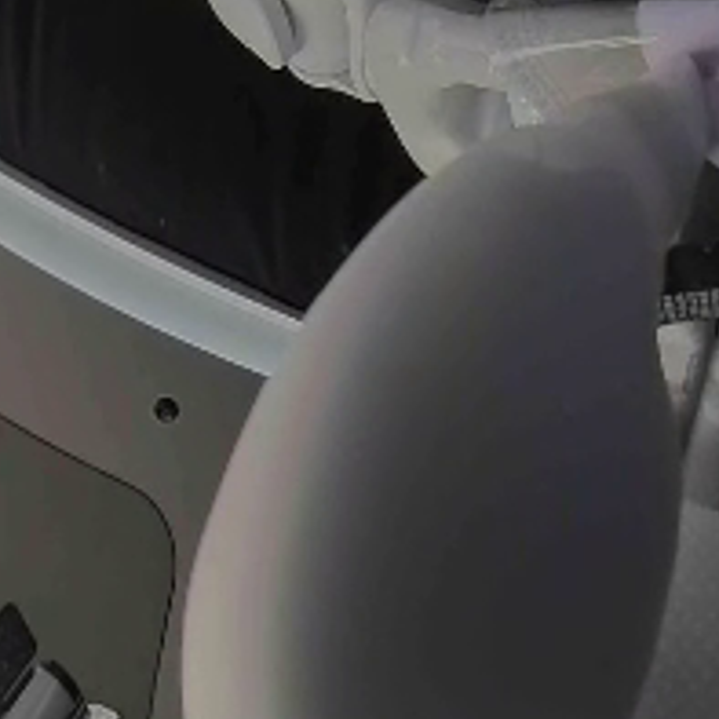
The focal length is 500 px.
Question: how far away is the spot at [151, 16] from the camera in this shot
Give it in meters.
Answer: 1.185

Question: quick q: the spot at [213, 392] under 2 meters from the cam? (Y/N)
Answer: Y.

